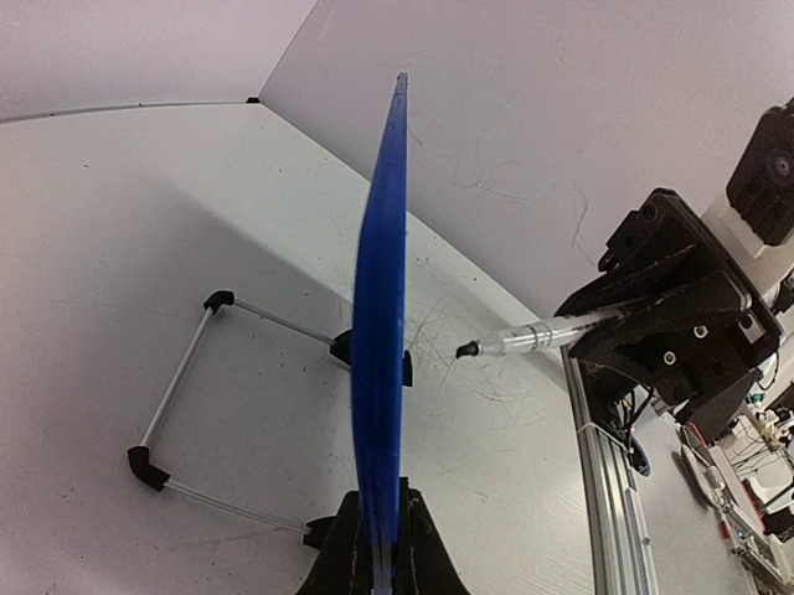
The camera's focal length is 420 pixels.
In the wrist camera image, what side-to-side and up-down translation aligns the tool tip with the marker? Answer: right: 5.7 cm, then up: 1.7 cm
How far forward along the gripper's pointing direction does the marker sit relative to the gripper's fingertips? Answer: approx. 5.2 cm
